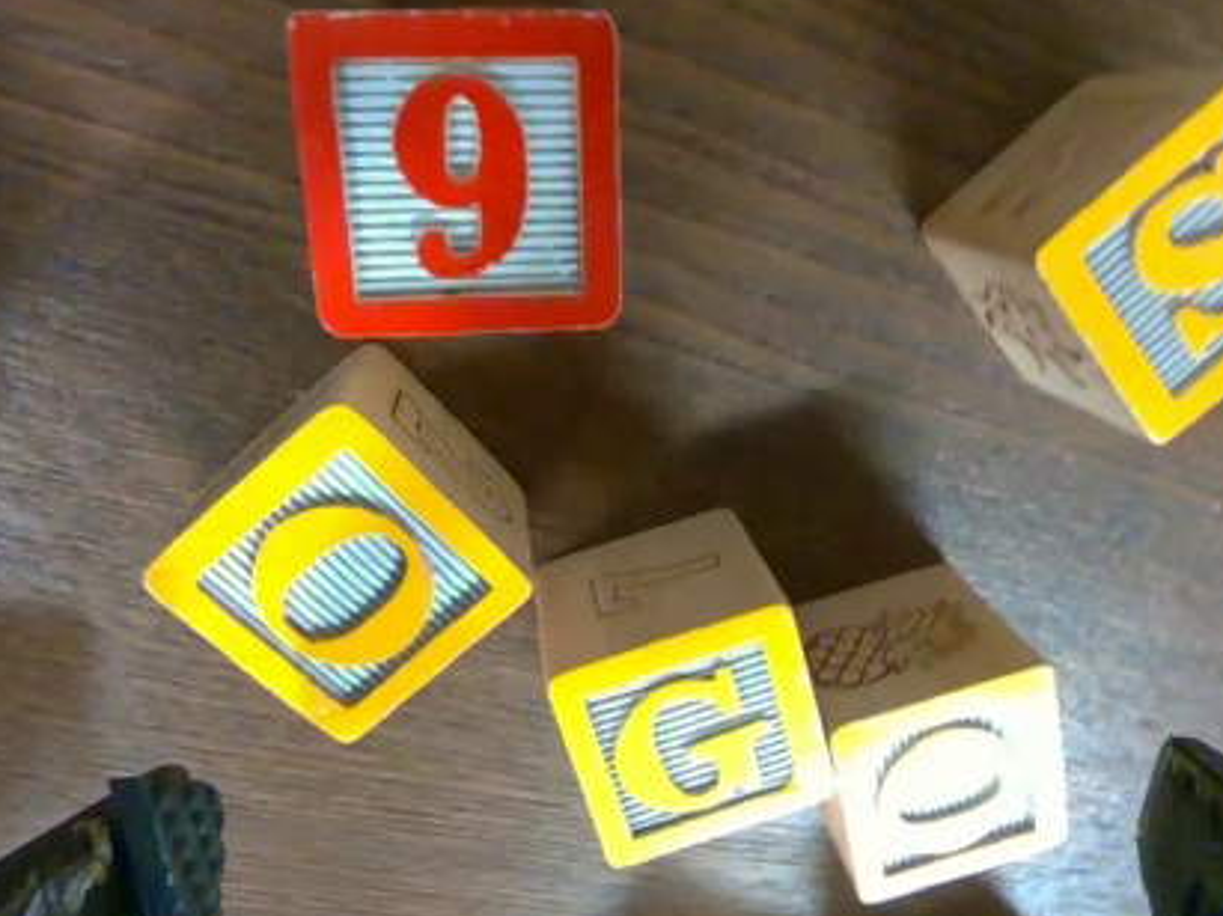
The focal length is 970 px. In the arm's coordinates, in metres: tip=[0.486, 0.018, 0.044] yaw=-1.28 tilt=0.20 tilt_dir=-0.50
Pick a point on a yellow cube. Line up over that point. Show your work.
Yellow cube: at (671, 640)
Going straight down, the gripper lands at: (616, 704)
Gap right in the image ≈ 0.006 m
Gap up in the image ≈ 0.009 m
Image right, in the arm's axes = (cos(yaw), sin(yaw)) = (cos(-1.28), sin(-1.28)) = (0.287, -0.958)
Image up, in the arm's axes = (-sin(yaw), cos(yaw)) = (0.958, 0.287)
Move = gap right × image right + gap up × image up = 0.006 × (0.287, -0.958) + 0.009 × (0.958, 0.287) = (0.010, -0.003) m
New position = tip + move = (0.486, 0.018) + (0.010, -0.003) = (0.496, 0.015) m
Length of the move = √(0.010² + (-0.003)²) = 0.010 m
Already lined up (within 0.02 m)? 0.010 < 0.02, so yes
